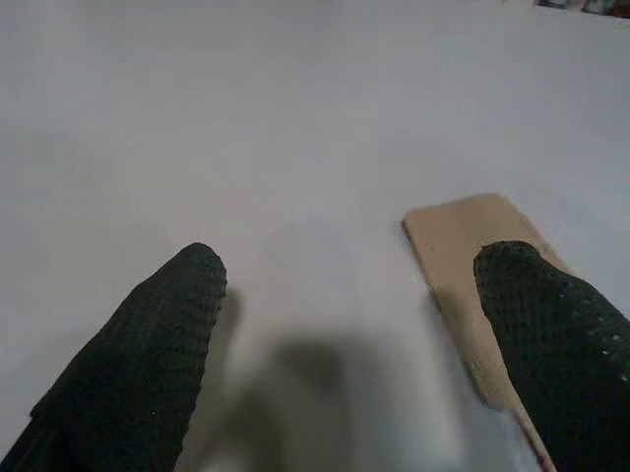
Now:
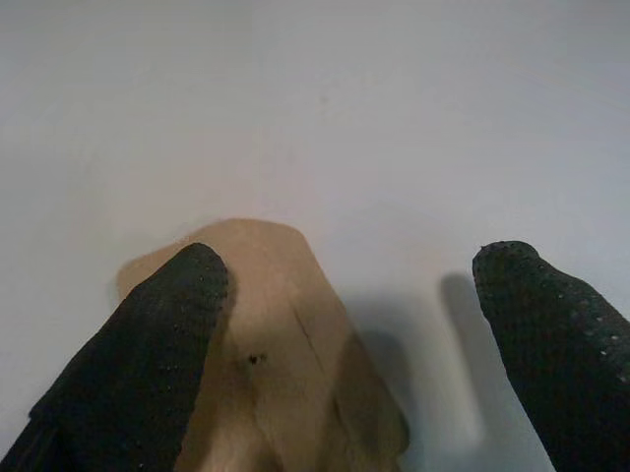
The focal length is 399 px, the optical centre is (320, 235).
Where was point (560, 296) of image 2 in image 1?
on the gripper
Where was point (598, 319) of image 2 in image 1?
on the gripper
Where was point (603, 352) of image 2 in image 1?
on the gripper
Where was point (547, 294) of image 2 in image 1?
on the gripper
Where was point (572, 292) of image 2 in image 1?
on the gripper
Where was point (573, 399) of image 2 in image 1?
on the gripper
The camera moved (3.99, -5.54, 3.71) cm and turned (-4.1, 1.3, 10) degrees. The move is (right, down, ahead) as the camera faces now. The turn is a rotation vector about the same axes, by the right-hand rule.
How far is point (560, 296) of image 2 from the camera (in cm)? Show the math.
In image 1: it moves with the camera, so can't triangulate
Depth ≈ 7.1 cm
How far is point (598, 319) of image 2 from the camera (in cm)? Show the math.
In image 1: it moves with the camera, so can't triangulate
Depth ≈ 6.5 cm
